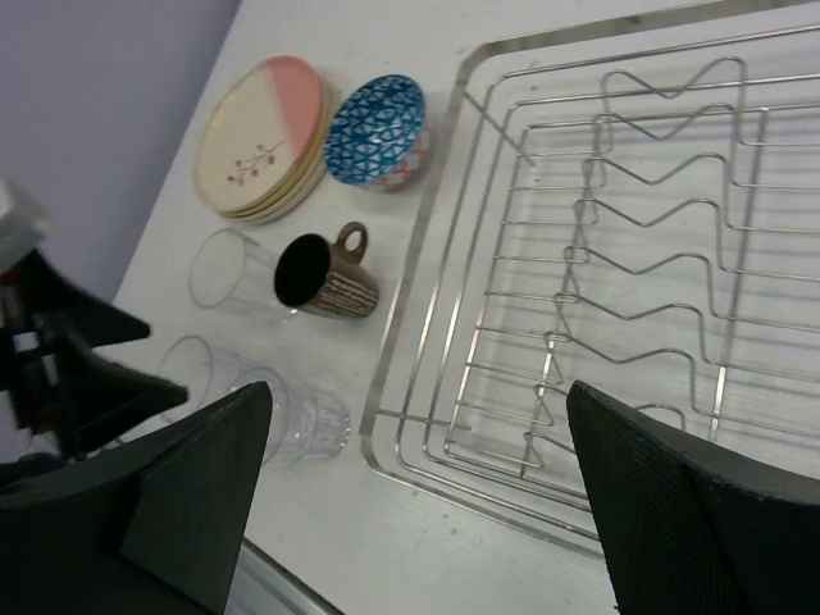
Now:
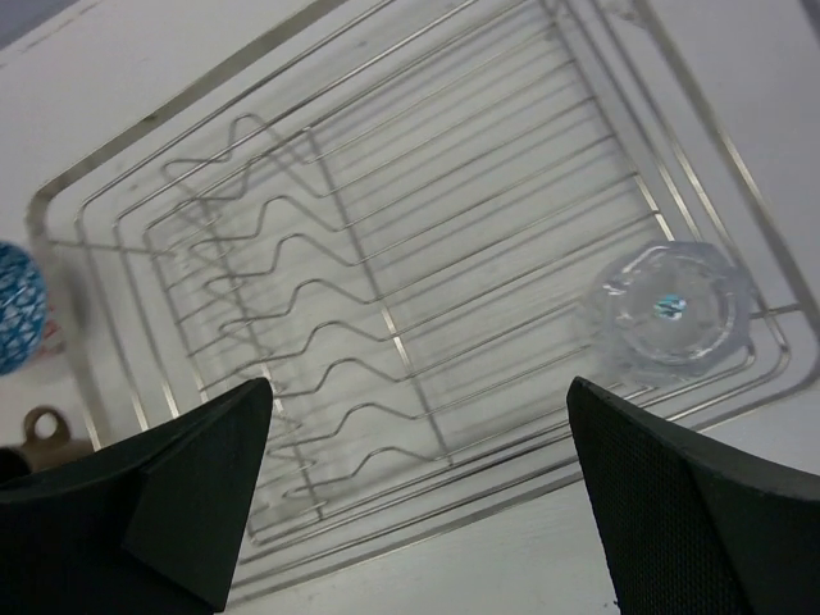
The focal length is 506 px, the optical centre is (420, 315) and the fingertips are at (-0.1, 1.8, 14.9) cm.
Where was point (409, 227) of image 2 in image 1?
[800, 268]
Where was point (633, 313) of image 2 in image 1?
out of view
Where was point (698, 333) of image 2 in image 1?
out of view
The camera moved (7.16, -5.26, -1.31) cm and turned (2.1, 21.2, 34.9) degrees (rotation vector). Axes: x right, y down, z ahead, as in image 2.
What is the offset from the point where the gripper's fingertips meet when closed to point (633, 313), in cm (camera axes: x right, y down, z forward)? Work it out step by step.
Same point in image 1: out of view, so can't triangulate
Estimated depth ≈ 23.6 cm
Right of the camera = (x − centre x) × depth ÷ focal length = (633 − 420) × 23.6 ÷ 506 = 9.9 cm
Down from the camera = (y − centre y) × depth ÷ focal length = (313 − 315) × 23.6 ÷ 506 = -0.1 cm
From the fingertips = (right, down, depth) − fingertips = (9.9, -0.1, 23.6) − (-0.1, 1.8, 14.9) = (10.0, -1.9, 8.7) cm
Would closing now pinch that exact spot? no
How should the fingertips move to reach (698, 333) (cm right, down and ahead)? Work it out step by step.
Same point in image 1: out of view, so can't triangulate
Estimated depth ≈ 22.9 cm
Right of the camera ≈ 12.8 cm
Down from the camera ≈ 0.8 cm
From the fingertips = (right, down, depth) − fingertips = (12.8, 0.8, 22.9) − (-0.1, 1.8, 14.9) = (12.9, -1.0, 8.0) cm
Would closing now pinch that exact spot? no
